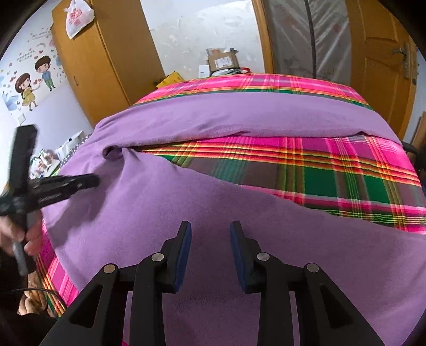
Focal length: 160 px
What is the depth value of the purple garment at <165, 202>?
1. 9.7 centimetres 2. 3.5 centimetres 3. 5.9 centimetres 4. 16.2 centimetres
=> 4. 16.2 centimetres
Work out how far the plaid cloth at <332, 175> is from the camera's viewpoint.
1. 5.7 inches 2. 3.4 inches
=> 1. 5.7 inches
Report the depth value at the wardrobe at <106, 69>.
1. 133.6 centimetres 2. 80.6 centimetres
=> 2. 80.6 centimetres
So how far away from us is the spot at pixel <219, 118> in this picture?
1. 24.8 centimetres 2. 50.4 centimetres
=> 1. 24.8 centimetres
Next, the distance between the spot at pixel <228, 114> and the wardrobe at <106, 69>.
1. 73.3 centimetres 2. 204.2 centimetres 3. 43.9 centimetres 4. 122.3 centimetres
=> 4. 122.3 centimetres
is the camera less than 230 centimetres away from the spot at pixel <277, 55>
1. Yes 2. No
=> 1. Yes
